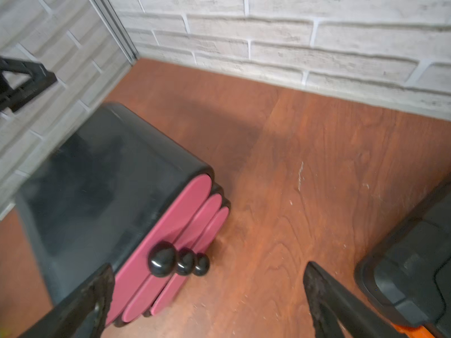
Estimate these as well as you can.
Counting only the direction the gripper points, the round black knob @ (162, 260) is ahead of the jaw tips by 56 mm.
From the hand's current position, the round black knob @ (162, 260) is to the left.
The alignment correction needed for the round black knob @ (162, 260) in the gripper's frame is 44 mm to the left and 61 mm down.
